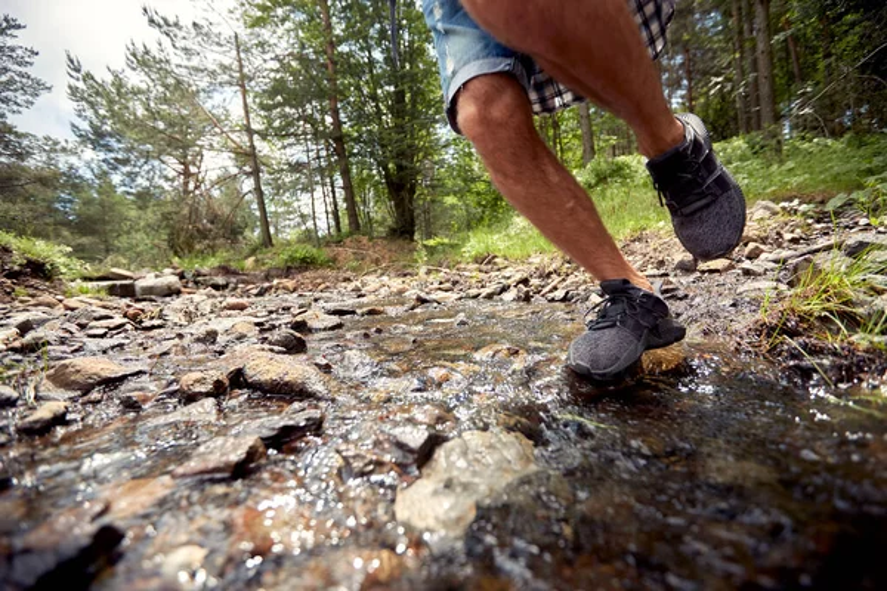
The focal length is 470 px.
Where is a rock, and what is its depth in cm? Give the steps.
Position in the image: (463, 480)
Edge pixels: (401, 522), (527, 439)
Span in the image = sqrt((527 - 401)**2 + (522 - 439)**2) = 151 px
Actual span ~ 16.2 cm
Depth = focal length * actual span / span in the image = 470 * 16.2 / 151 = 50.4 cm
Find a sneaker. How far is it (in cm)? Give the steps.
Position in the image: (699, 194)
Edge pixels: (676, 115), (720, 256)
Span in the image = sqrt((720 - 676)**2 + (256 - 115)**2) = 148 px
Actual span ~ 25.6 cm
Depth = focal length * actual span / span in the image = 470 * 25.6 / 148 = 81.3 cm
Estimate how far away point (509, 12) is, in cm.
58.2
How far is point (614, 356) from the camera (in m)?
0.708
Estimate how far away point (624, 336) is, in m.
0.725
